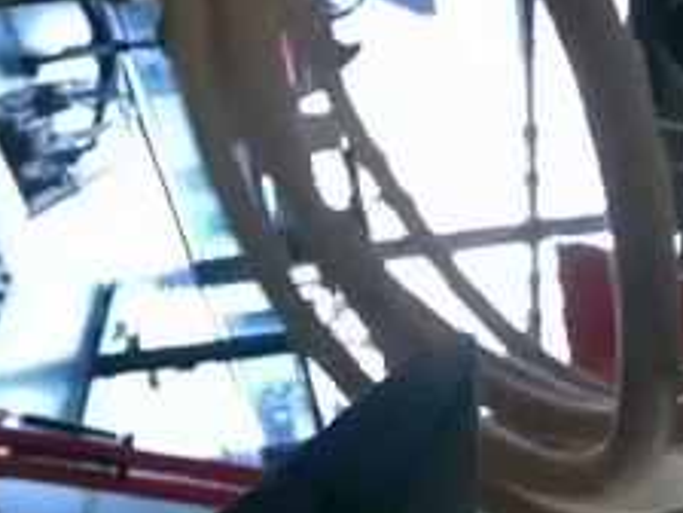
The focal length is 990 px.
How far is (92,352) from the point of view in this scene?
3.848m

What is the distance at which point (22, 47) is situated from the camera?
320.9 cm

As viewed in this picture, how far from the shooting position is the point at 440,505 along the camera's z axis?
0.079 m

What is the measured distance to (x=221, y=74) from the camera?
183mm

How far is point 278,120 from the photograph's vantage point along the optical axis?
0.182 meters

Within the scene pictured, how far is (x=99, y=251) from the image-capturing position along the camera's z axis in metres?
3.863

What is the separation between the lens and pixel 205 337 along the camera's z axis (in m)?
3.973

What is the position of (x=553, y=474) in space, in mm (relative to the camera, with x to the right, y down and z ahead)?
(28, 29, 130)

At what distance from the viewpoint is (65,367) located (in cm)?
361.6

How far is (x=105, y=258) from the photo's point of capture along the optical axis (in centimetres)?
393.5
